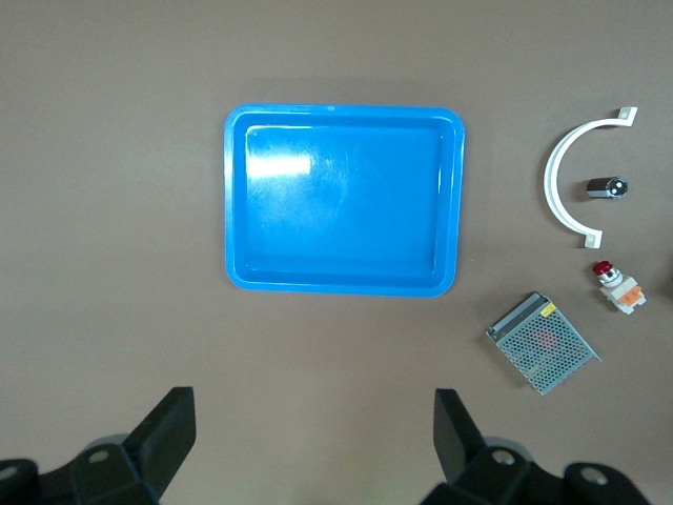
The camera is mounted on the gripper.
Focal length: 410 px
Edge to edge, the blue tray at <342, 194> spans 0.33m.
